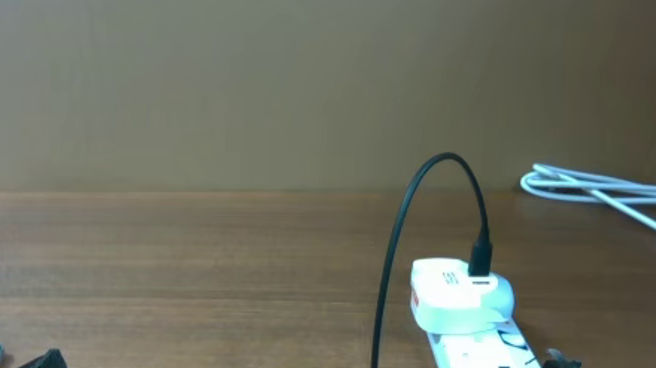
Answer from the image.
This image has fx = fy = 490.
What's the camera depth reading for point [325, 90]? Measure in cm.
60.0
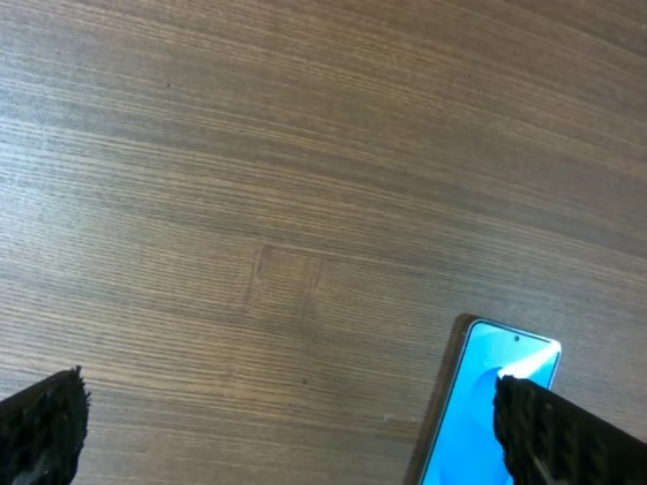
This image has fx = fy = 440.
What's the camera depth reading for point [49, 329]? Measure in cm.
23.4
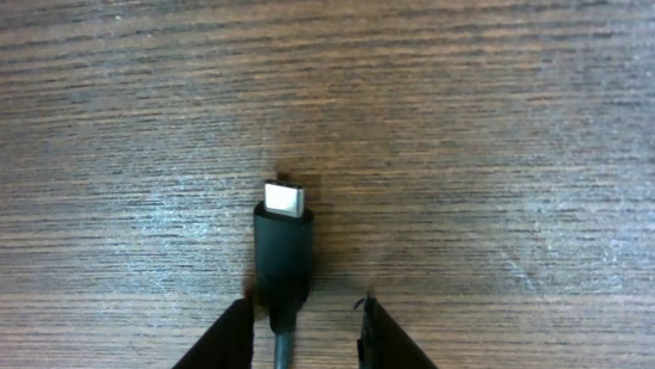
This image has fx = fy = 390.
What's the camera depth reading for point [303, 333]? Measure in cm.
10.0
